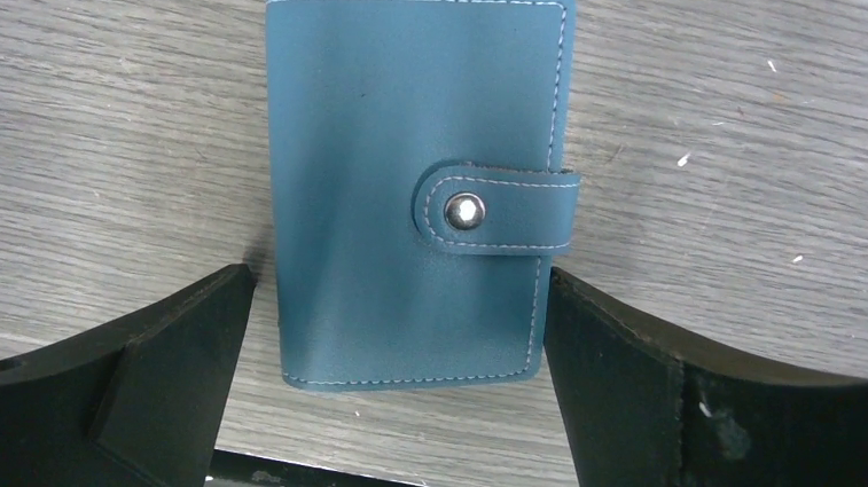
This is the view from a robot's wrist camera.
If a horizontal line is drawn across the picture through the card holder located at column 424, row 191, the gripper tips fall below it.
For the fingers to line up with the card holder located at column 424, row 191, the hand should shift 9 millimeters to the right.
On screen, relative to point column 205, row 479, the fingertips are higher.
